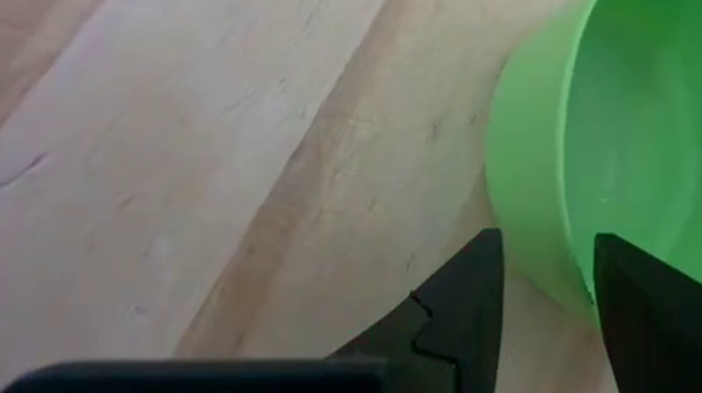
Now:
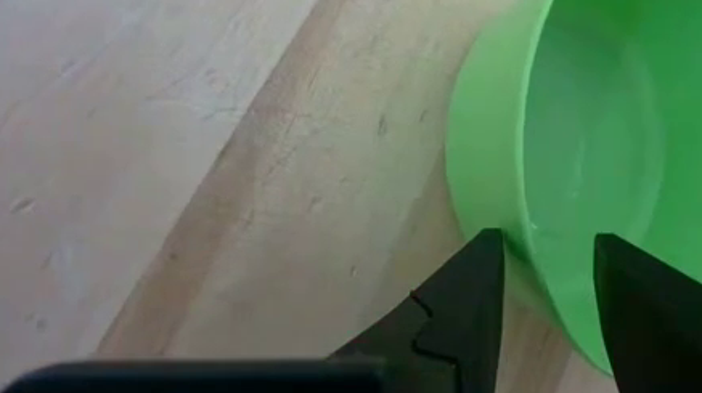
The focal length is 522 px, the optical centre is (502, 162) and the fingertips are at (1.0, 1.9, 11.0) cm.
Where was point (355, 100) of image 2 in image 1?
[411, 106]
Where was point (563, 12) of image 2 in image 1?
[601, 20]
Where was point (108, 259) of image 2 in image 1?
[196, 251]
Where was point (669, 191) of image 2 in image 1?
out of view
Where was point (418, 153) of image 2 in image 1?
[467, 155]
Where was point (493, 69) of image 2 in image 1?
[535, 76]
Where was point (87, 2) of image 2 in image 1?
[180, 21]
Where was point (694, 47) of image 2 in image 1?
out of view
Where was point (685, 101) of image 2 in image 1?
out of view
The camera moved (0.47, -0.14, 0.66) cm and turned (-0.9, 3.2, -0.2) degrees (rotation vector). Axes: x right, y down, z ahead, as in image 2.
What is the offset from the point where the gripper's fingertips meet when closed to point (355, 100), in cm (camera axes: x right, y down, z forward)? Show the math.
In image 1: (411, 106)
Lens distortion: small
Corrected for the turn = (411, 106) rotated by (0.9, -3.2, 0.2) degrees = (381, 97)
Disparity in x = 381 - 355 = 26 px
Pixels from centre = 381 - 502 = -121 px
Depth = (focal length · move right - pixels from centre · move ahead) / disparity = (522 · 0.47 - (-121) · 0.66) / 26 = (245.34 - (-79.86)) / 26 = 325.2 / 26 = 12.5 cm
Right of the camera = (x - centre x) · depth / focal length = (355 - 502) · 12.5 / 522 = -3.5 cm
Down from the camera = (y - centre y) · depth / focal length = (100 - 162) · 12.5 / 522 = -1.5 cm
From the fingertips = (right, down, depth) - fingertips = (-3.5, -1.5, 12.5) - (1.0, 1.9, 11.0) = (-4.5, -3.4, 1.5) cm
Between the fingers? no
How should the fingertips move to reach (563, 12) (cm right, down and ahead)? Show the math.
In image 1: (601, 20)
Lens distortion: small, but the shift is too small to rely on once the turn is undone
Depth ≈ 15.9 cm
Right of the camera = (x - centre x) · depth / focal length = (563 - 502) · 15.9 / 522 = 1.9 cm
Down from the camera = (y - centre y) · depth / focal length = (12 - 162) · 15.9 / 522 = -4.6 cm
From the fingertips = (right, down, depth) - fingertips = (1.9, -4.6, 15.9) - (1.0, 1.9, 11.0) = (0.9, -6.5, 4.9) cm
Between the fingers? no
